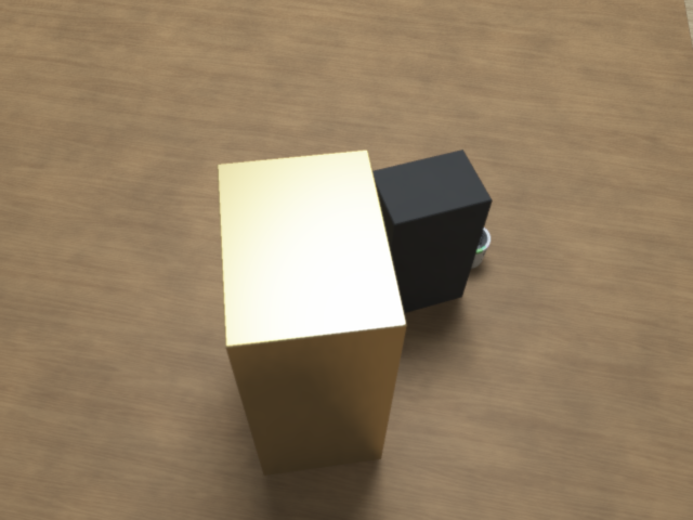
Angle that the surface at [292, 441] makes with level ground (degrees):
90
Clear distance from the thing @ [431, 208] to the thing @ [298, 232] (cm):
2.3
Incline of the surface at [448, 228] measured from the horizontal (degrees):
90
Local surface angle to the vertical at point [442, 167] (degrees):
90
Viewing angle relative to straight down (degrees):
34
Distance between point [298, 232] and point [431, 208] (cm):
15.3
